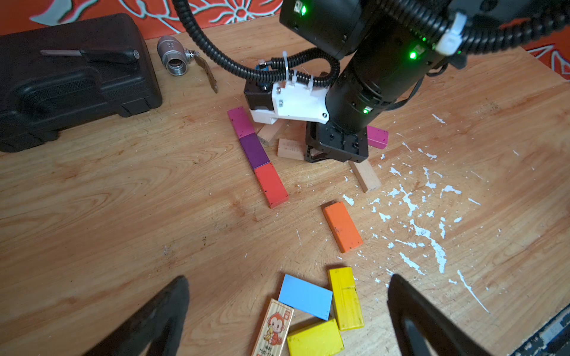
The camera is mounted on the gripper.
Seen from the wrist camera, if a straight sideways move brings the gripper against the orange block at x=342, y=226, which side of the orange block at x=342, y=226, left or right, gets touched?
=> Left
From the wrist camera's view, which side of the orange block at x=342, y=226 faces away from the gripper: right or left?
=> Right
If you scatter-plot the objects' pixel coordinates on matplotlib's default y-up axes without inverting them, which of the orange block at x=342, y=226 or the monkey-print block at x=273, y=328 is plotted lower?
=> The orange block
